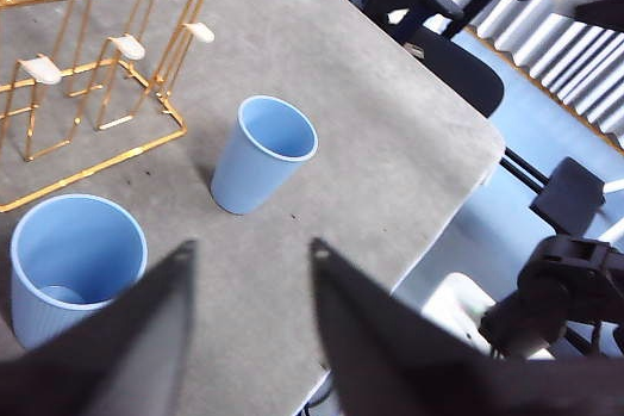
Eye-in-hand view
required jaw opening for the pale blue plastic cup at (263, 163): 7.1 centimeters
